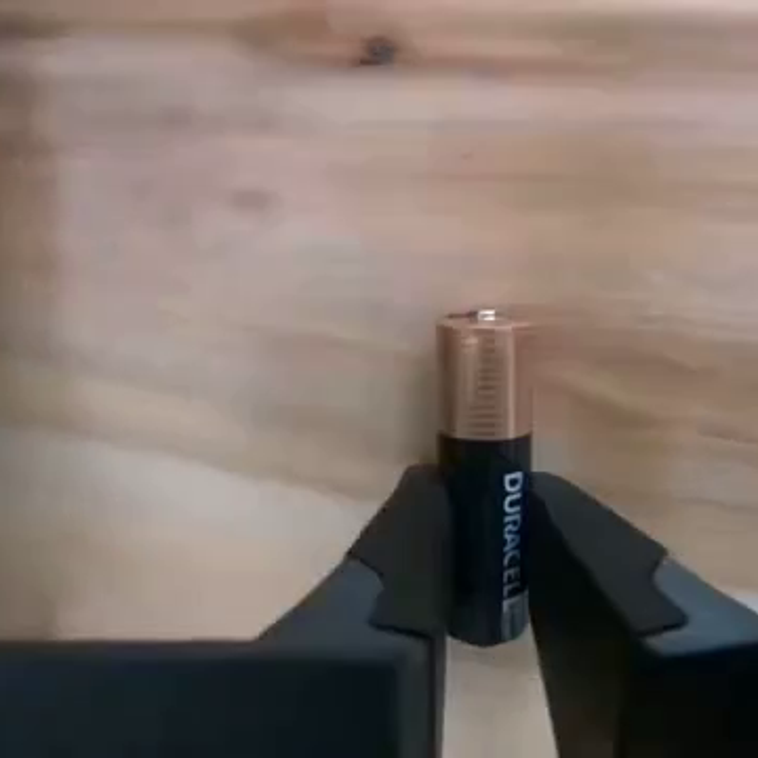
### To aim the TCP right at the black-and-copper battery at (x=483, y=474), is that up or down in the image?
Up.

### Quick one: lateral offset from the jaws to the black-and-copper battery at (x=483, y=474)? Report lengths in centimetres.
Left: 0.3 cm.

